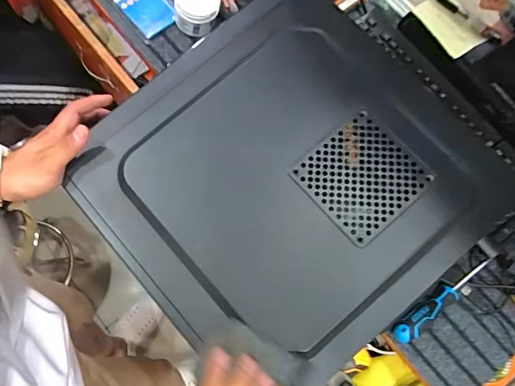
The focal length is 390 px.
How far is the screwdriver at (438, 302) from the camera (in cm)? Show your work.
Edges: (395, 341), (488, 258)
Real size across the view ≈ 19.2 cm
Size in the image = √((488 − 395)² + (341 − 258)²) = 125 px
Depth = focal length × real size / size in the image = 390 × 19.2 / 125 = 59.9 cm
